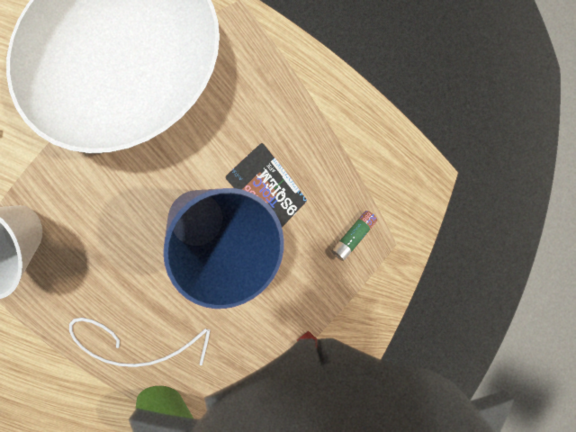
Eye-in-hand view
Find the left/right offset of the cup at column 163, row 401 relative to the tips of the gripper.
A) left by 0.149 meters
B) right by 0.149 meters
A)
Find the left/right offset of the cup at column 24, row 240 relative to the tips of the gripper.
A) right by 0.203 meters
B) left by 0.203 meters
B)
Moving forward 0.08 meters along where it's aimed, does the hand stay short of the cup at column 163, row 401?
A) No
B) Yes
B)
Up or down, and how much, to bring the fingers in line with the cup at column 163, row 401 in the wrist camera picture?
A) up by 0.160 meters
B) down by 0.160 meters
B)
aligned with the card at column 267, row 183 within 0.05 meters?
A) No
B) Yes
A)
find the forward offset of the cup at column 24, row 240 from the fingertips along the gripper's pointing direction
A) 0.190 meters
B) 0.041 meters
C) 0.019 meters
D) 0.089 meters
B)
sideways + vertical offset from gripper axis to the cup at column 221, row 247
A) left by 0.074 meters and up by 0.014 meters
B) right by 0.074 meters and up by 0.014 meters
A)
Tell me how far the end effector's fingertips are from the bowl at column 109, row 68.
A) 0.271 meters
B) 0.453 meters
A)
